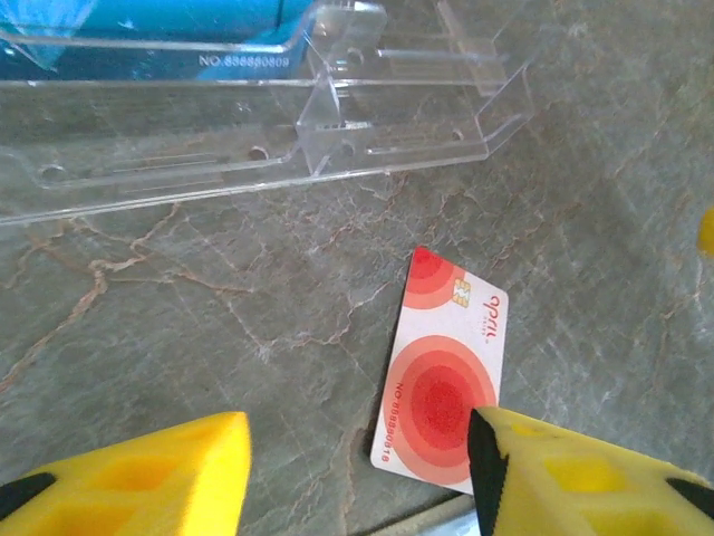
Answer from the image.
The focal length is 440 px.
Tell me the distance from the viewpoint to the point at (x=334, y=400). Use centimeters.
14.9 cm.

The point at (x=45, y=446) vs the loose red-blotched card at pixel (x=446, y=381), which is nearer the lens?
The point at (x=45, y=446).

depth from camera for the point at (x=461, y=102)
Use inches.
8.4 in.

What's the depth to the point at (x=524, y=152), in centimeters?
22.9 cm.

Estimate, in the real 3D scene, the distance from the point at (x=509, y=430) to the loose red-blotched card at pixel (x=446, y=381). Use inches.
3.7 in.

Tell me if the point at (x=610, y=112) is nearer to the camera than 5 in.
No.

